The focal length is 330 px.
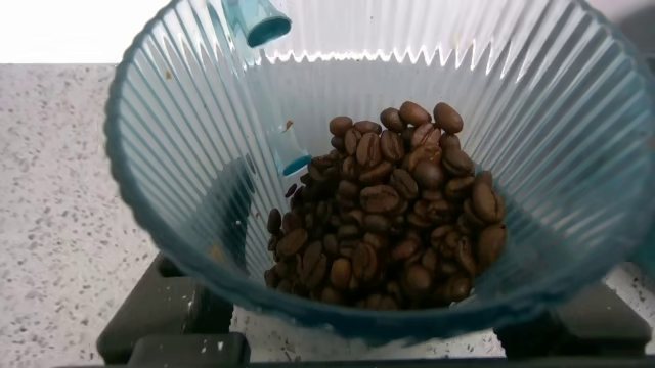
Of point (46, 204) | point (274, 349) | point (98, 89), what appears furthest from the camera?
point (98, 89)

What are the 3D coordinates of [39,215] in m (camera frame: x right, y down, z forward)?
(-0.176, 0.020, 0.204)

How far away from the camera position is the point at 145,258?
0.187 meters

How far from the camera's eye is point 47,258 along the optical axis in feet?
0.620

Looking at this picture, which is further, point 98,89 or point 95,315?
point 98,89

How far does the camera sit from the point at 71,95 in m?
0.258

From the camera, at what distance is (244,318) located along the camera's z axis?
6.60 inches

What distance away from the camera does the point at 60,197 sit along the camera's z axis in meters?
0.210

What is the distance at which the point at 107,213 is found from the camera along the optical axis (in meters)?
0.203

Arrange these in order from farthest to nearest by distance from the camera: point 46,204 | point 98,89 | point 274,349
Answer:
point 98,89
point 46,204
point 274,349

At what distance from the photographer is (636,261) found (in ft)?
0.563

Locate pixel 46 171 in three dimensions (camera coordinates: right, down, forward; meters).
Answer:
(-0.186, -0.008, 0.221)

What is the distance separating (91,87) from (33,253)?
0.455 ft

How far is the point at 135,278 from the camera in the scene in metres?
0.181

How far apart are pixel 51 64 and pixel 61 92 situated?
0.040 metres

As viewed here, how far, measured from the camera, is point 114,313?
17.2cm

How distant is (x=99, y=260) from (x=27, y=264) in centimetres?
4.2

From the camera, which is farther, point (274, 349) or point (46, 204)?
point (46, 204)

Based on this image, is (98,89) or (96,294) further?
(98,89)

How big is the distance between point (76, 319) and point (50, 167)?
113 millimetres

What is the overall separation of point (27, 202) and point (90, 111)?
7.8 cm

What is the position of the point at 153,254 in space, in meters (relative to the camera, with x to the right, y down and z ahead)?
(-0.096, 0.041, 0.188)

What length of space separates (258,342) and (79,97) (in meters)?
0.235
